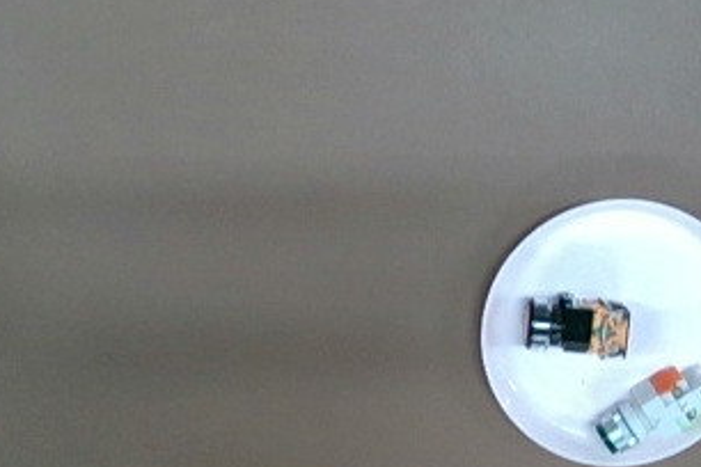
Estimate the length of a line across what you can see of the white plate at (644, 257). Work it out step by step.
Real size ≈ 18.2 cm
Opposite edges: (619, 200), (619, 465)
Apparent size = 465 - 200 = 265 px
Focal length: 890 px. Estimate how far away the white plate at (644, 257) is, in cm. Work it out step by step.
Distance from the camera = focal length · real size / apparent size = 890 · 18.2 / 265 = 61.1 cm
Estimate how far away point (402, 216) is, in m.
0.60
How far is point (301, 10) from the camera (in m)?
0.57
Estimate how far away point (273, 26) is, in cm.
57.3
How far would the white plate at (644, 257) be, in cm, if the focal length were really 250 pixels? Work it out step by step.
Distance from the camera = focal length · real size / apparent size = 250 · 18.2 / 265 = 17.2 cm
